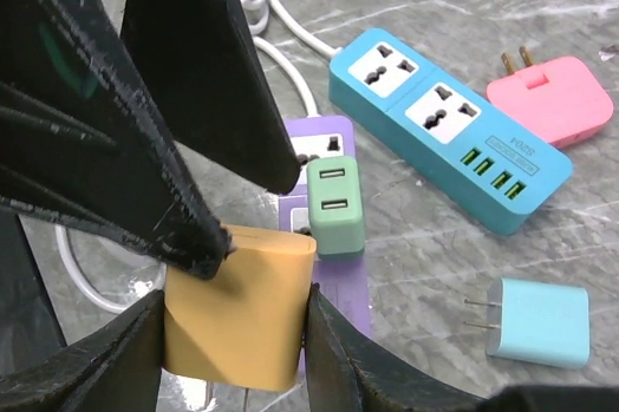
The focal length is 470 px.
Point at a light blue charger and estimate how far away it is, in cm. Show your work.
Pixel: (536, 321)
Opposite edges: (523, 362), (534, 281)
Span in the image = sqrt((534 - 523)**2 + (362 - 281)**2) = 82 px
Physical span ~ 4.3 cm
Depth = focal length * physical span / span in the image = 470 * 4.3 / 82 = 24.6 cm
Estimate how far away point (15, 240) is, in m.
0.337
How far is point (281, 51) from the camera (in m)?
0.359
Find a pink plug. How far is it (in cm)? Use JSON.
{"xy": [548, 99], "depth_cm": 29.2}
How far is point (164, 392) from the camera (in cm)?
28.5
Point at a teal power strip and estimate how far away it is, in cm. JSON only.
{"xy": [448, 111], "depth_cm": 28.5}
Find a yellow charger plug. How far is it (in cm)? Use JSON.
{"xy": [239, 318], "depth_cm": 12.8}
